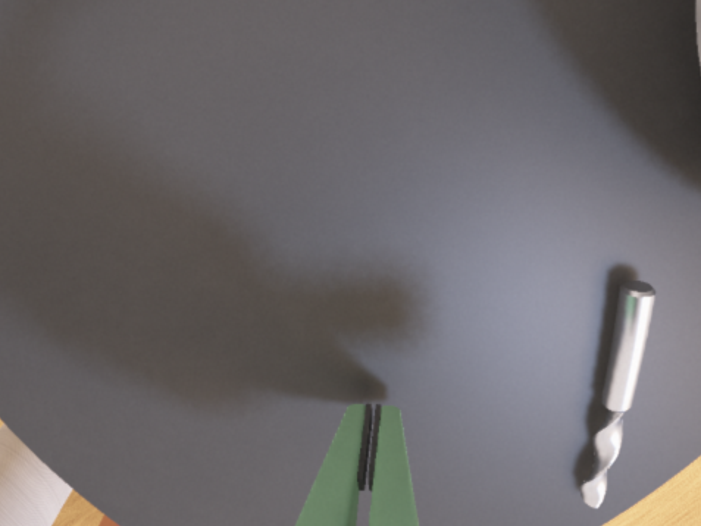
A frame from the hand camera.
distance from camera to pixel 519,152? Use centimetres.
9.6 centimetres.

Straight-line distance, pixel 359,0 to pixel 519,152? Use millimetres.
55 millimetres.

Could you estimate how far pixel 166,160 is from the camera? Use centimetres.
10.1 centimetres.

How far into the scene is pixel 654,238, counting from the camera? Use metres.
0.101 metres.

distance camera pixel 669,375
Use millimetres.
117 millimetres.

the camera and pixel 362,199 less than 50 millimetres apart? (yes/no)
No.

